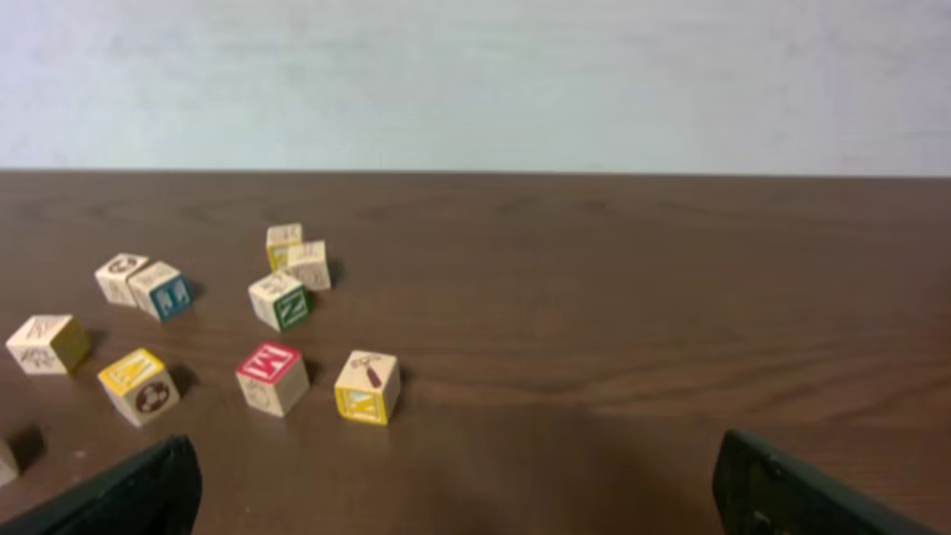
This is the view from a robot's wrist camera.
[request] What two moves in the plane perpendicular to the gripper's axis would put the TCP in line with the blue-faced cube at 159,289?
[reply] Go 0.218 m left and 0.093 m down.
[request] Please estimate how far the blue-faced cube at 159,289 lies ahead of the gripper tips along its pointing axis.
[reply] Estimated 0.280 m.
